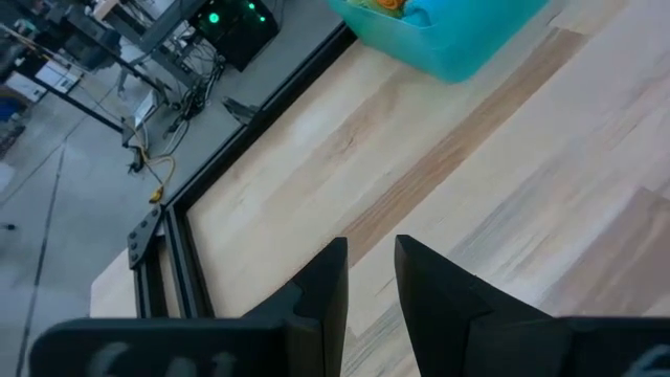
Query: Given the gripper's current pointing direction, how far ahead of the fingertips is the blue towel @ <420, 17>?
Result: 0.216m
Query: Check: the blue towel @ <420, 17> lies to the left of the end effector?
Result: No
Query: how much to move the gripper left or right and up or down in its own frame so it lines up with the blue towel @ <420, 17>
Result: 0.057m to the right, 0.096m up
